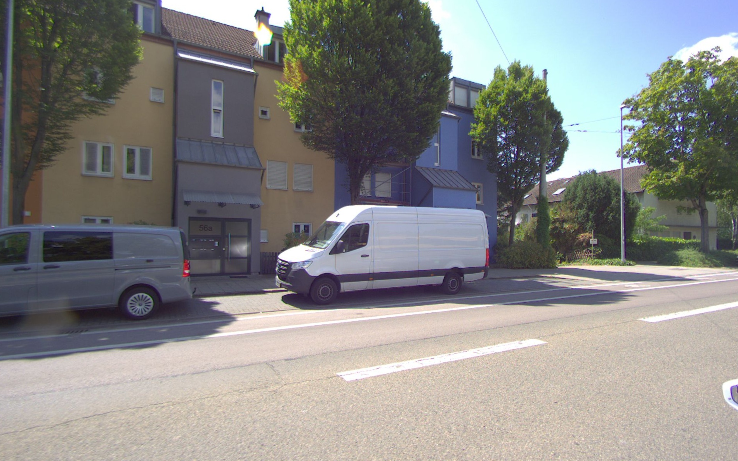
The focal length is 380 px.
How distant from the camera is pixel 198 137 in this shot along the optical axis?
594 inches

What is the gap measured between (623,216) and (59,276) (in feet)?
104

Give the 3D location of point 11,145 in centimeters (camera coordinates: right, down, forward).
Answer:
(-1029, -234, 1106)

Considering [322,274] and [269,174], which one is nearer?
[322,274]

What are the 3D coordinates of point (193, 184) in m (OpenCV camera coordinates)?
(-6.25, -1.58, 13.63)

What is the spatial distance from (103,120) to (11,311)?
9754 mm

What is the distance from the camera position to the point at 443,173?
20537 millimetres

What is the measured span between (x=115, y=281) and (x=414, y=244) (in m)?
7.46

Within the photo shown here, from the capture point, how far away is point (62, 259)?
740cm

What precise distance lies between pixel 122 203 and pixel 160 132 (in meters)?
3.06

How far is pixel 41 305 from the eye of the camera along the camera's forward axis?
7.34m

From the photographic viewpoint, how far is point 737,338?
5580mm

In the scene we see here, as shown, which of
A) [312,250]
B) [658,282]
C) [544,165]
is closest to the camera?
[312,250]

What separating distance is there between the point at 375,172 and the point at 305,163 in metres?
3.92

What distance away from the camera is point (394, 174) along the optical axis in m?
20.8

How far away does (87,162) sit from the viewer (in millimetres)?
14321

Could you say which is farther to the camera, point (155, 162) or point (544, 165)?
point (544, 165)

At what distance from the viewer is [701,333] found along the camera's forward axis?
231 inches

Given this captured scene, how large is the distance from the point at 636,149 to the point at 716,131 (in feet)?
16.3

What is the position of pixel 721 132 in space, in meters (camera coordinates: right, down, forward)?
(25.27, -6.79, 27.34)

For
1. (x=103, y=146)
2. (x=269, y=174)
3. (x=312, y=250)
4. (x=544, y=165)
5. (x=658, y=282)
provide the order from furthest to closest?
(x=544, y=165)
(x=269, y=174)
(x=103, y=146)
(x=658, y=282)
(x=312, y=250)

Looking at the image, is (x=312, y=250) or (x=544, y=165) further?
(x=544, y=165)

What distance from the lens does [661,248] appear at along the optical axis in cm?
3192
